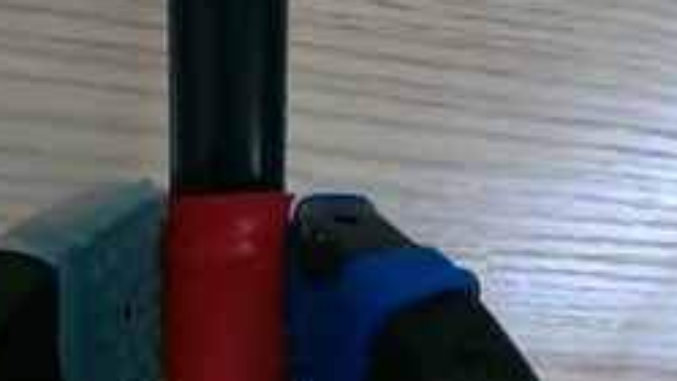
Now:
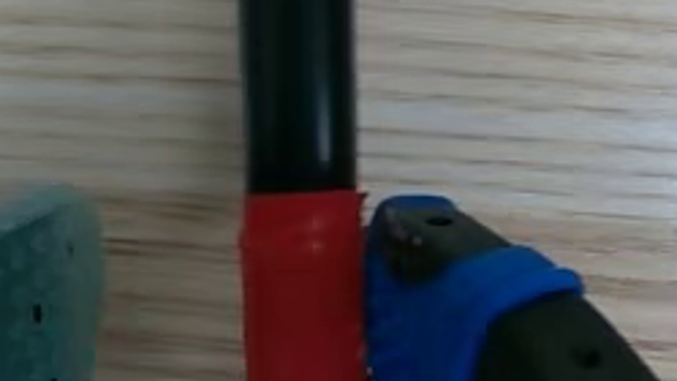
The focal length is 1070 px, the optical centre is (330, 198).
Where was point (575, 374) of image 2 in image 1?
on the gripper
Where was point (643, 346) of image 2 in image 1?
out of view
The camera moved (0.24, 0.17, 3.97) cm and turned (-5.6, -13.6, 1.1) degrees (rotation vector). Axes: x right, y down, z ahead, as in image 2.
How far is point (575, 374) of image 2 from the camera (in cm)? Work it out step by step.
In image 1: it moves with the camera, so can't triangulate
Depth by eye: about 7.3 cm
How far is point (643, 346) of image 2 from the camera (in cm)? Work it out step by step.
In image 1: out of view, so can't triangulate
Depth by eye: about 14.7 cm
